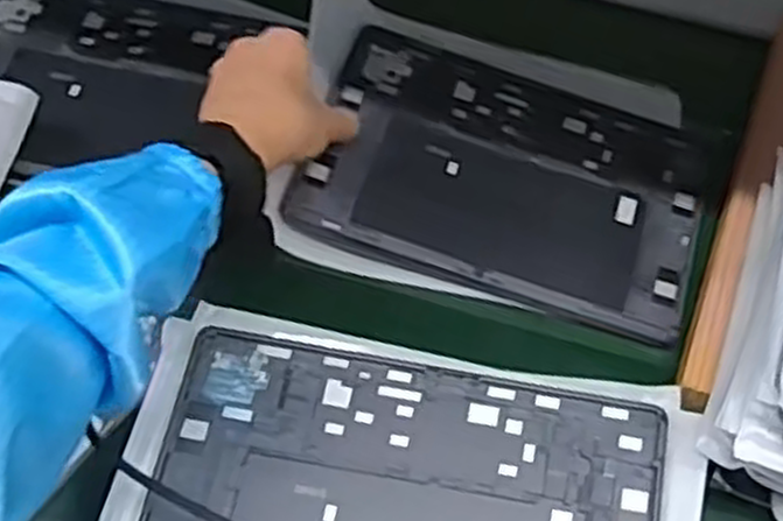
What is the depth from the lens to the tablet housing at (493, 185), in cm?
58.9
